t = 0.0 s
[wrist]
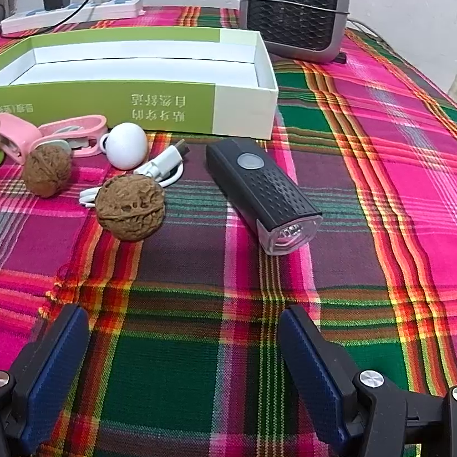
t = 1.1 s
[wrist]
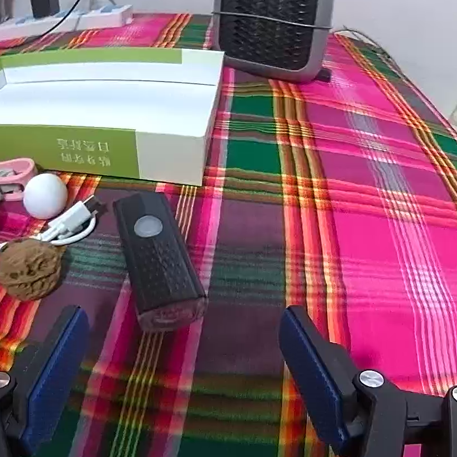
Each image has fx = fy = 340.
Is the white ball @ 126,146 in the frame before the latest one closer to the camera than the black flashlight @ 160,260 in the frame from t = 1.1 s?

no

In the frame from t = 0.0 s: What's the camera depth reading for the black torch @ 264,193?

about 14.1 centimeters

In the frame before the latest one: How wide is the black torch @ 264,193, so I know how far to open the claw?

about 2.8 centimeters

